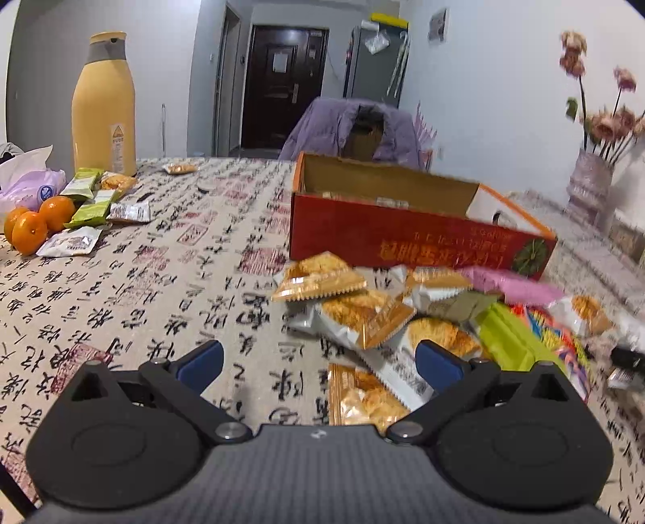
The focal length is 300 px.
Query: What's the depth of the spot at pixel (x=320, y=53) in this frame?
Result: Approximately 381.4 cm.
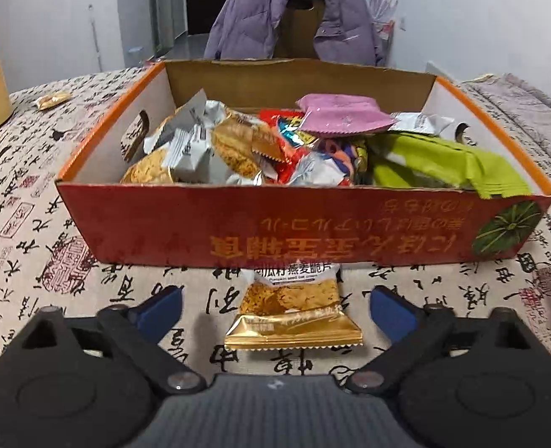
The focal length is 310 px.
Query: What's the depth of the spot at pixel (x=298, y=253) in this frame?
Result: Approximately 18.7 cm.
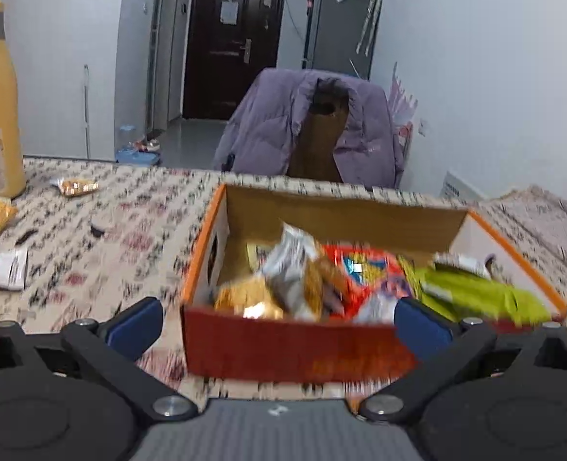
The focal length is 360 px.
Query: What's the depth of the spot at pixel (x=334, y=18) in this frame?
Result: Approximately 263.9 cm.
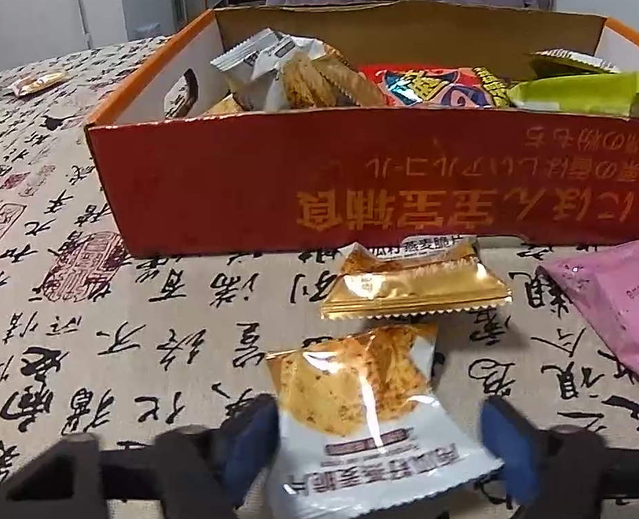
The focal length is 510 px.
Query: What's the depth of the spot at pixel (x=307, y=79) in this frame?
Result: Approximately 24.1 cm.
